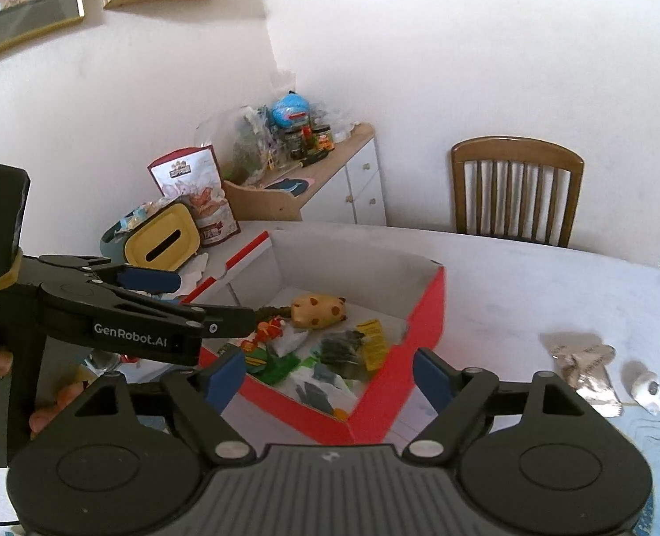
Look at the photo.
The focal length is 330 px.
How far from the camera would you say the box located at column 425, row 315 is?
Around 12.8 inches.
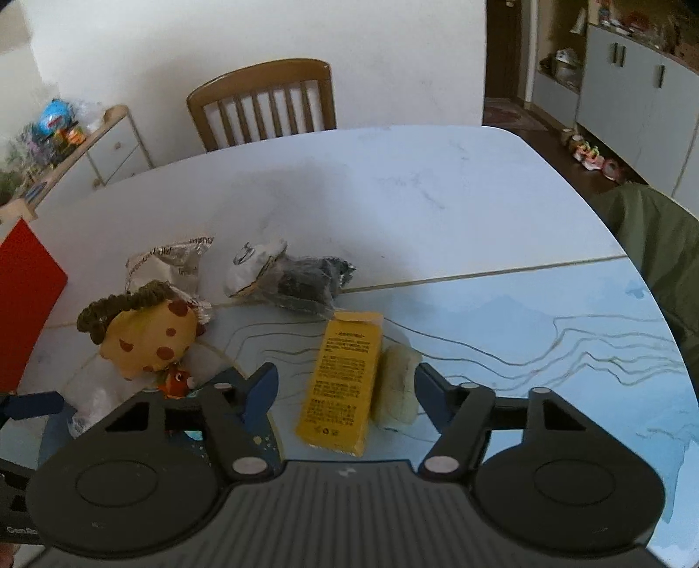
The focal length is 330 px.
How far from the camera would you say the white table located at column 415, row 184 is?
Around 12.5 inches.
